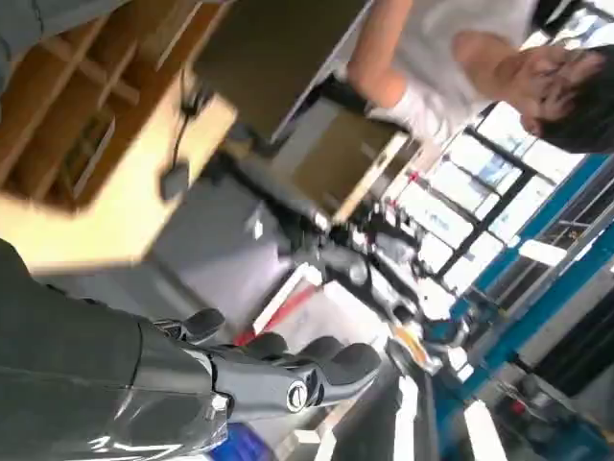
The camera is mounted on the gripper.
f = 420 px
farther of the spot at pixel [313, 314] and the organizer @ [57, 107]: the spot at pixel [313, 314]
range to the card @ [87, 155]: 27 cm
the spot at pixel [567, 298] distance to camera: 413 cm
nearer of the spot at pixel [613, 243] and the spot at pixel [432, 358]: the spot at pixel [432, 358]
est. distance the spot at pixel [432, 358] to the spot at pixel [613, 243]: 285 cm
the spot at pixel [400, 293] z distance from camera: 202 cm
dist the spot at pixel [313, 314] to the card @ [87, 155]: 766 cm
